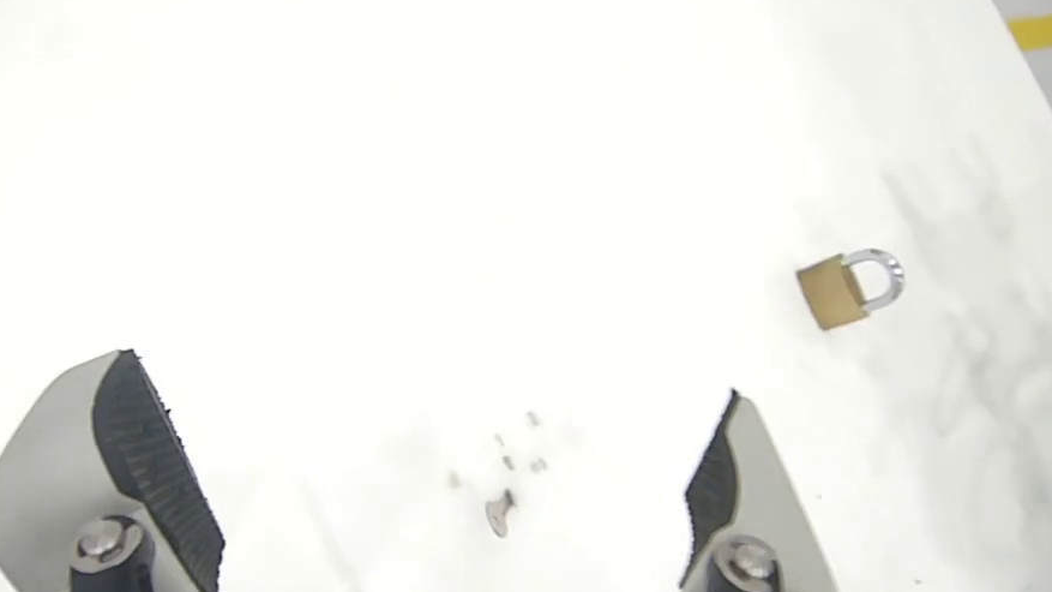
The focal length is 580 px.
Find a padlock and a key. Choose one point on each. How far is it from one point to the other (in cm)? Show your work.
Padlock: pixel (843, 287), depth ≈ 35.4 cm
Key: pixel (500, 515), depth ≈ 30.9 cm
Difference across the image ≈ 25.7 cm
Depth difference = 35.4 - 30.9 = 4.5 cm
Total distance = sqrt(difference across the image^2 + depth difference^2) = sqrt(25.7^2 + 4.5^2) = 26.1 cm
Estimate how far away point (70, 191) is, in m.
0.290
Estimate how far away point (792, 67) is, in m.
0.414
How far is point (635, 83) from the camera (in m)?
0.379
